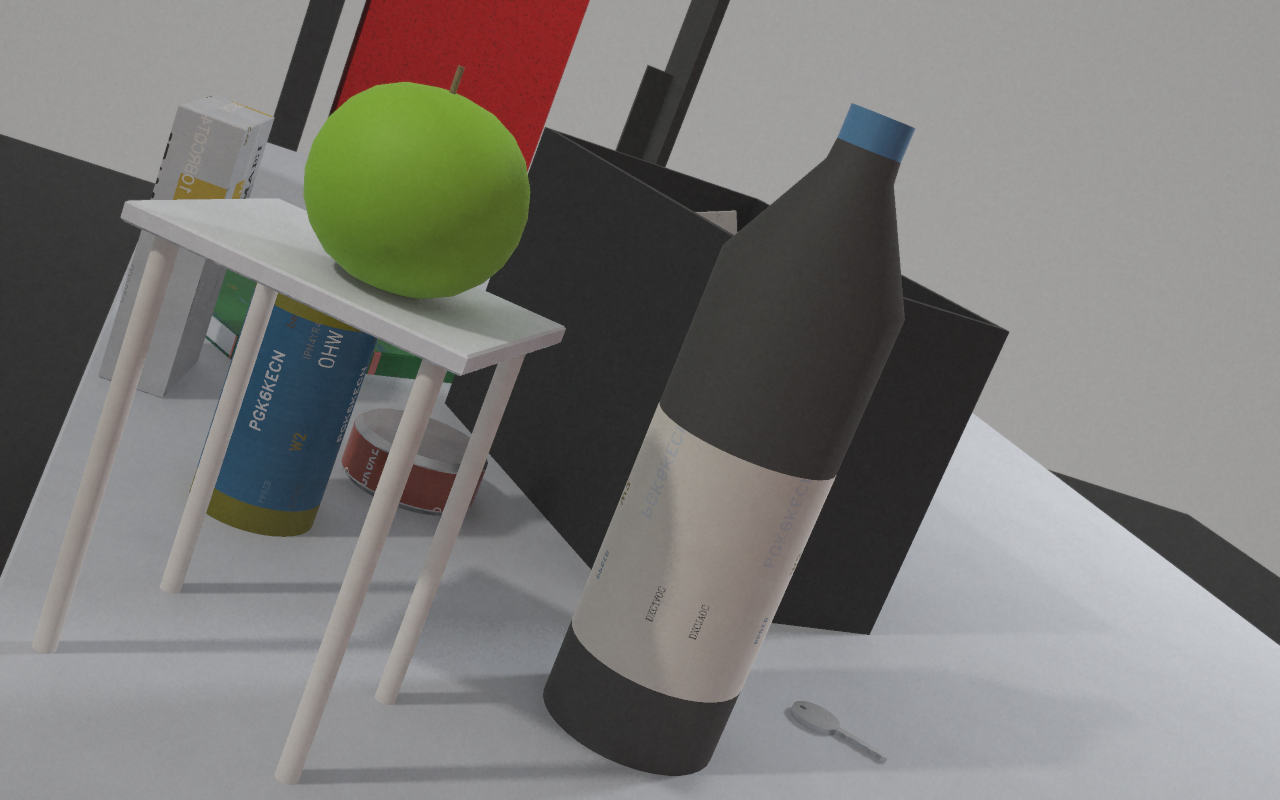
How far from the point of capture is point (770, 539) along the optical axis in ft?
2.042

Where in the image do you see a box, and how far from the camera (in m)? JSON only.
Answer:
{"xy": [191, 169], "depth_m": 0.820}

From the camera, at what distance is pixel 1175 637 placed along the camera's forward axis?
1220 millimetres

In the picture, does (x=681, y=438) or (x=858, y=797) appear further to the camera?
(x=858, y=797)

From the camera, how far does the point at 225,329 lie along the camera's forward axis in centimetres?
98.4

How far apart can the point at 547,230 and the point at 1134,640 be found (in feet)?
1.958

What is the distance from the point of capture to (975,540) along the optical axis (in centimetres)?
127.6

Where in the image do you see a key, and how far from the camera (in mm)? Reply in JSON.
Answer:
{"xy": [829, 726], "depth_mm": 762}

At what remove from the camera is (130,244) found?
4.232 meters

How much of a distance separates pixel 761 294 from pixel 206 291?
1.402ft

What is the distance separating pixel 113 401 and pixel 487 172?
0.554 ft

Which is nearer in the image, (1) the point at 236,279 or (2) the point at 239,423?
(2) the point at 239,423

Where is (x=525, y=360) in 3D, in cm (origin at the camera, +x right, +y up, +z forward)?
(-7.9, 2.7, 97.3)

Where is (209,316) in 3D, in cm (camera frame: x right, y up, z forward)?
(-28.2, 5.5, 92.5)

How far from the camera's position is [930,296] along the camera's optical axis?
3.070 feet

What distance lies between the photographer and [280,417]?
71.2 cm

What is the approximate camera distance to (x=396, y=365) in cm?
107.4

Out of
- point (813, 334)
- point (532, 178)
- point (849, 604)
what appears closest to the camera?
point (813, 334)

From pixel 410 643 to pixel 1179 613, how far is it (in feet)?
3.029
